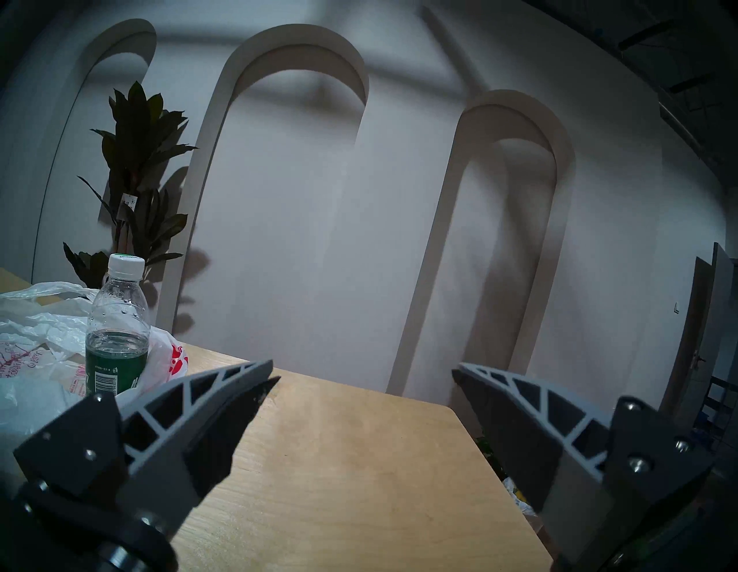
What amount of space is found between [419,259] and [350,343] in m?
0.585

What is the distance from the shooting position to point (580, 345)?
5.297 ft

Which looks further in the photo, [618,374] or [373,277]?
[618,374]

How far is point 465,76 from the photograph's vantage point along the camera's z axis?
1432 millimetres

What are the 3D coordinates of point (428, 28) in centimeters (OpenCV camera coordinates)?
(36.8, -148.2, 139.0)

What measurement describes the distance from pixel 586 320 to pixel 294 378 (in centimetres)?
188.4

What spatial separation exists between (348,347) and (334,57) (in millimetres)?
1729

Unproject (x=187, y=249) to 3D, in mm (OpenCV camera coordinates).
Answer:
(-1039, -208, 1560)

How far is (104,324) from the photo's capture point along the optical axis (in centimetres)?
21.4

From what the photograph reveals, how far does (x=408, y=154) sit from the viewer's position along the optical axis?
1.442m

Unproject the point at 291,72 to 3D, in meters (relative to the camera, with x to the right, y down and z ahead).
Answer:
(-0.439, -1.279, 1.533)

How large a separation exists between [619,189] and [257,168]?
2.324 m

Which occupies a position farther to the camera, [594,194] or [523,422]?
[594,194]

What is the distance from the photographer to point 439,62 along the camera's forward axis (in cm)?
141.4

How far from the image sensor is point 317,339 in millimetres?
1485

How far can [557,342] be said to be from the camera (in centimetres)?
159.4

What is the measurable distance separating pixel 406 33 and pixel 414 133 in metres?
0.629

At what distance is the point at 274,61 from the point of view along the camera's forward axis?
4.978ft

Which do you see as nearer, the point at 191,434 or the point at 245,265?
the point at 191,434

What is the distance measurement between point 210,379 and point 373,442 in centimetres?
35.1

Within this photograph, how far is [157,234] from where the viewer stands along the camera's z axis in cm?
129.5

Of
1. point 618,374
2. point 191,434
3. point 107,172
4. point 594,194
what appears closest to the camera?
point 191,434

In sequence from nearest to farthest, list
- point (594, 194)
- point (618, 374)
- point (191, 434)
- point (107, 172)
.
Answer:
1. point (191, 434)
2. point (107, 172)
3. point (594, 194)
4. point (618, 374)
